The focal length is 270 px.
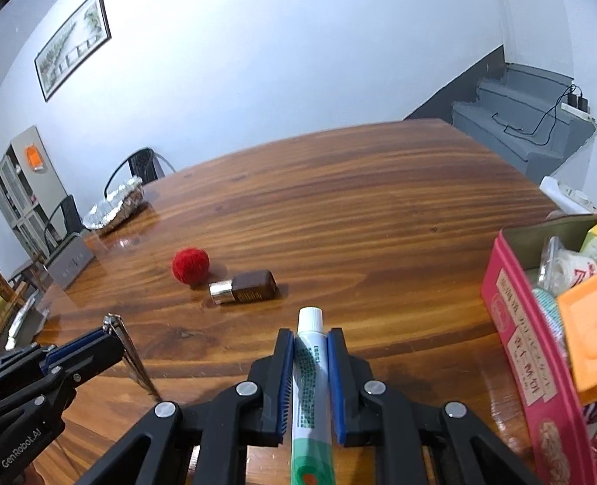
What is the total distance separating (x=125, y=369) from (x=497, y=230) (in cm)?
41.1

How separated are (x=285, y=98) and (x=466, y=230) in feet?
5.504

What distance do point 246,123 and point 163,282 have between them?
169.7cm

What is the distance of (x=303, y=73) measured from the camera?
148.4 centimetres

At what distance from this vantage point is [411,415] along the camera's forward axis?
0.059 metres

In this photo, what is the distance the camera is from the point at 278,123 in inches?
67.70

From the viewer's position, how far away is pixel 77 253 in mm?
415

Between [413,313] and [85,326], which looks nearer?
[413,313]

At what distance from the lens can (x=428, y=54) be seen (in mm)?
1258

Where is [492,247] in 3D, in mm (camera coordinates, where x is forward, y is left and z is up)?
(214, -189, 0)

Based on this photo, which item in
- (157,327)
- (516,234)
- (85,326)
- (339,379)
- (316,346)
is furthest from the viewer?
(85,326)

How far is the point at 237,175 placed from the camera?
524 millimetres

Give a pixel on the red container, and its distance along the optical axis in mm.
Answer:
[528, 350], 105 mm

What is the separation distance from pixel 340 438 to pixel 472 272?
19.8 cm

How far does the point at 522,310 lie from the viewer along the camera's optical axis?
0.376ft

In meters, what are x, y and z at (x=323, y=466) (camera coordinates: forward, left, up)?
(0.083, -0.010, -0.093)

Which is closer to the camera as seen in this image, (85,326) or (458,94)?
(85,326)

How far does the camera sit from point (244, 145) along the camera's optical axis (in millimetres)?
1839
